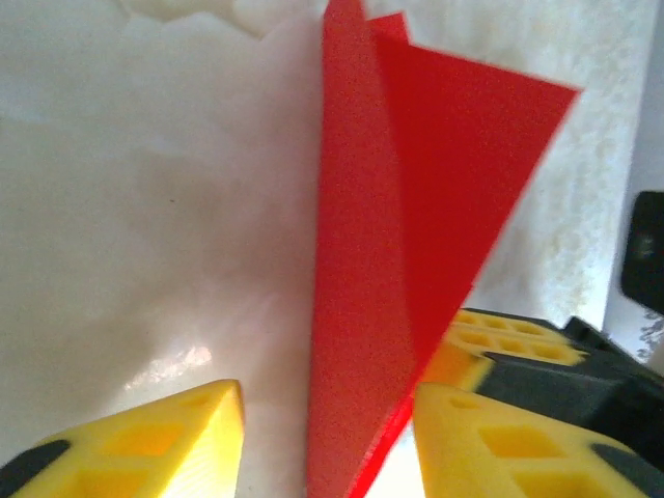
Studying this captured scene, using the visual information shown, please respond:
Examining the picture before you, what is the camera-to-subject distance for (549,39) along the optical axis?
9.91 inches

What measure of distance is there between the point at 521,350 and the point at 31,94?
0.148 meters

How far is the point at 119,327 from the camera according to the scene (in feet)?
0.310

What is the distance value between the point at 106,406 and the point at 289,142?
0.084 m

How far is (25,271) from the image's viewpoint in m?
0.080

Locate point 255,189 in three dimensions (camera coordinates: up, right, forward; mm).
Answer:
(18, -20, 115)

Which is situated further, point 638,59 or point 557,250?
point 638,59

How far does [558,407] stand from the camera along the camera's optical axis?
119mm

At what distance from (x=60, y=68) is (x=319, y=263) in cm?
8.3

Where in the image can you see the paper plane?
[415,186]

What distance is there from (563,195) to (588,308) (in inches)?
8.39

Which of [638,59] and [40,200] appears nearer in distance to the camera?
[40,200]

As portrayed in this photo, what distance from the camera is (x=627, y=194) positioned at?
20.66 inches

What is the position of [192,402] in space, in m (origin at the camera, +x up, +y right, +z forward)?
(-0.029, -0.026, 0.079)

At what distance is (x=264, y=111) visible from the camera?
0.370 feet

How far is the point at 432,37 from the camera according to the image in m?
0.163

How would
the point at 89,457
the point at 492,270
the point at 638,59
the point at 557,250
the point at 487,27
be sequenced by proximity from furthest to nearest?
the point at 638,59, the point at 557,250, the point at 492,270, the point at 487,27, the point at 89,457

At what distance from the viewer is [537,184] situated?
27.9 cm
